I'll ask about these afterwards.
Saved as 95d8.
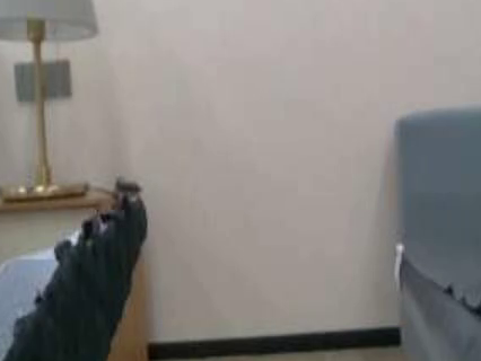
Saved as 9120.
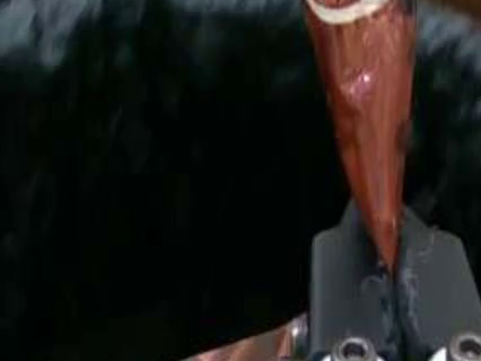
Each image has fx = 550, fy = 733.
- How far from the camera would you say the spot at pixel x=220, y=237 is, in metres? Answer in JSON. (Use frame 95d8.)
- {"answer_m": 1.85}
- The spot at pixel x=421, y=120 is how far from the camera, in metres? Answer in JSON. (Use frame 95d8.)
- {"answer_m": 1.63}
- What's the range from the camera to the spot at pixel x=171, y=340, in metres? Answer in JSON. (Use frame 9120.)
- {"answer_m": 0.23}
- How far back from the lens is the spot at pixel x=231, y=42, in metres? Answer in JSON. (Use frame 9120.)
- {"answer_m": 0.19}
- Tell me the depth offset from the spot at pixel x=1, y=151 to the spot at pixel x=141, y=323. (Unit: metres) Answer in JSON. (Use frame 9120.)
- {"answer_m": 0.04}
